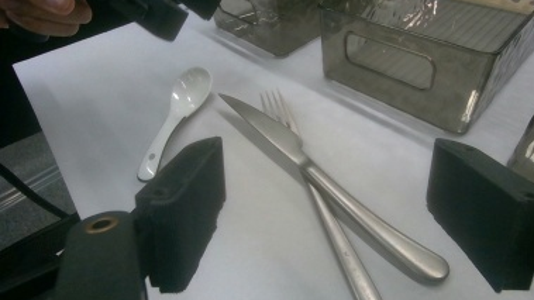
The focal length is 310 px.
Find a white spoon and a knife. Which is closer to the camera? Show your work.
White spoon: at (192, 89), depth ≈ 31.9 cm
Knife: at (409, 254), depth ≈ 18.2 cm
Comparison: 18.2 < 31.9
Answer: knife
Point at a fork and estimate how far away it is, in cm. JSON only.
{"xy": [275, 106], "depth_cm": 29.8}
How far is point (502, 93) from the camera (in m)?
0.28
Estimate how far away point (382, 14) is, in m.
0.36
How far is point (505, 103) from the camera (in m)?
0.27
